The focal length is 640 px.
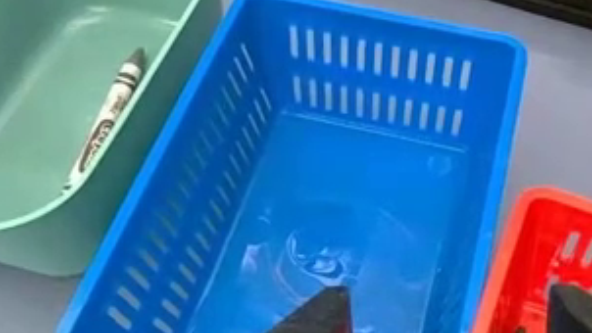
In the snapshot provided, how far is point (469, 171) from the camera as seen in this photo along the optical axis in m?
0.255

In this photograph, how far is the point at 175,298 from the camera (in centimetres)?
23.2

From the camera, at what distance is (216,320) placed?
9.46 inches

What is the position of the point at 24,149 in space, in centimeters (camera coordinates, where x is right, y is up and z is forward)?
(-11.4, 0.6, 29.4)

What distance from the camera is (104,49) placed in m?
0.322

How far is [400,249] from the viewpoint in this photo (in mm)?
246

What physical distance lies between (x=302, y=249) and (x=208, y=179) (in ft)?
0.148

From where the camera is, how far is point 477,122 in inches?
9.93

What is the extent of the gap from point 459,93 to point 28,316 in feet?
0.608

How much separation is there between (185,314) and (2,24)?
0.150 metres

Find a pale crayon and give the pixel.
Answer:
[106,118]

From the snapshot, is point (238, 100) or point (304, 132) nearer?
point (238, 100)

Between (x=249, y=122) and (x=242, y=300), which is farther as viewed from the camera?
(x=249, y=122)

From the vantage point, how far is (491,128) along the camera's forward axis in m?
0.227

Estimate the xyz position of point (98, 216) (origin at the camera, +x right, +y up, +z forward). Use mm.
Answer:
(-64, -17, 225)

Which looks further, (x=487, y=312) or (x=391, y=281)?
(x=391, y=281)

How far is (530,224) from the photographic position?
0.191m

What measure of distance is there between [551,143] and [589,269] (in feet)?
0.278
